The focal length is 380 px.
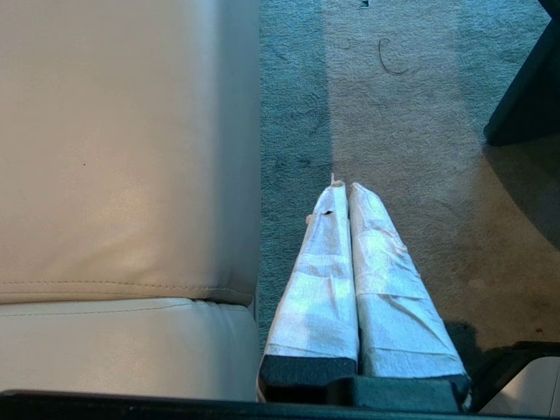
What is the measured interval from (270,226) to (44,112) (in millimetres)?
448

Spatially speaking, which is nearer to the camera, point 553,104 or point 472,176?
point 553,104

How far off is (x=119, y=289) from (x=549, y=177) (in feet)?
2.413

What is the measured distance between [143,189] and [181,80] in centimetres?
8.7

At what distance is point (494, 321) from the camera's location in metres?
0.607

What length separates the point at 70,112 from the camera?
279mm

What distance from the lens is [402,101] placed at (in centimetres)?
73.5

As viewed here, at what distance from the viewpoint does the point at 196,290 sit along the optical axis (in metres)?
0.262

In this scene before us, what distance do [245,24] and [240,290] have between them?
0.291 m

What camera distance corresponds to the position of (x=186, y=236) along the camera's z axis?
265 millimetres

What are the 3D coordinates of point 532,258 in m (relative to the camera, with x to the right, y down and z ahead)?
(0.444, 0.086, 0.626)

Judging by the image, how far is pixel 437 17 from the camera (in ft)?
2.558

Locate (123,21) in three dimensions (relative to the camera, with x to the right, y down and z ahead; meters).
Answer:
(-0.118, -0.142, 0.296)

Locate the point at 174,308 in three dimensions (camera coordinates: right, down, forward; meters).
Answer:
(-0.068, 0.064, 0.250)

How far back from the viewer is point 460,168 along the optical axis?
684mm

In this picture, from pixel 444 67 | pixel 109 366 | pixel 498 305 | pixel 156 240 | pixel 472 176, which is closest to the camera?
pixel 109 366

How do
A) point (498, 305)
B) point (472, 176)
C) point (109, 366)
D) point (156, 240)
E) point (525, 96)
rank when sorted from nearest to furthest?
1. point (109, 366)
2. point (156, 240)
3. point (525, 96)
4. point (498, 305)
5. point (472, 176)

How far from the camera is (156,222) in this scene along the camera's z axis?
262mm

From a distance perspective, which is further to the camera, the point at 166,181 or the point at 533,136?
the point at 533,136

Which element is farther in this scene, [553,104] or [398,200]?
[398,200]

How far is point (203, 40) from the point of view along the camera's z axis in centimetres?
30.1

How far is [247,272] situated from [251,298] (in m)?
0.067

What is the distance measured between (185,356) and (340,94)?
63.3 cm
